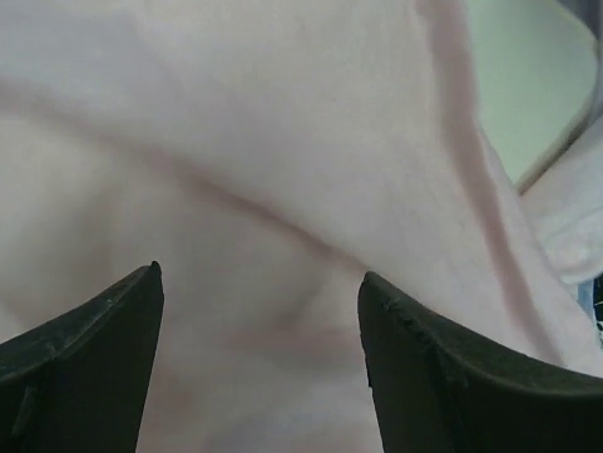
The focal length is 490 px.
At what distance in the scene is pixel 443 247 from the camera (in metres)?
0.175

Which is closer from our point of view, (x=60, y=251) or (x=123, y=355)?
(x=123, y=355)

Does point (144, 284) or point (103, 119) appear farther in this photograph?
point (103, 119)

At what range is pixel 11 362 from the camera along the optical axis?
7.3 centimetres

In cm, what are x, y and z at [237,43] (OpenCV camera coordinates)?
(-2.0, -5.6, 14.9)

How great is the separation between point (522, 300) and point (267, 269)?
9.3cm

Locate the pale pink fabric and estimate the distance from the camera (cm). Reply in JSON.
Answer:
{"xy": [186, 101], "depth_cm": 15.0}

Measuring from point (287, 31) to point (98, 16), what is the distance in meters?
0.058

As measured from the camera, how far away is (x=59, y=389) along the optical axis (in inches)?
2.88

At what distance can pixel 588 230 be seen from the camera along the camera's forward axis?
186mm

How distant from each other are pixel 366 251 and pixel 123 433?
0.317 ft

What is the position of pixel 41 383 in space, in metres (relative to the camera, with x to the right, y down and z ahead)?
(-0.037, 0.022, 0.067)

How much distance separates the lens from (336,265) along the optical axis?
172 mm

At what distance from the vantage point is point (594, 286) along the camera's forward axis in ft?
0.983

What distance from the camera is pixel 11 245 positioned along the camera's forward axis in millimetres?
152

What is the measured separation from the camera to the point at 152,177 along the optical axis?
0.154m

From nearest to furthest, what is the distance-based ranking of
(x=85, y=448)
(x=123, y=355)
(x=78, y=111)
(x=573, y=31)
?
(x=85, y=448) < (x=123, y=355) < (x=78, y=111) < (x=573, y=31)

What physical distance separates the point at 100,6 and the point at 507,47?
13.2 centimetres
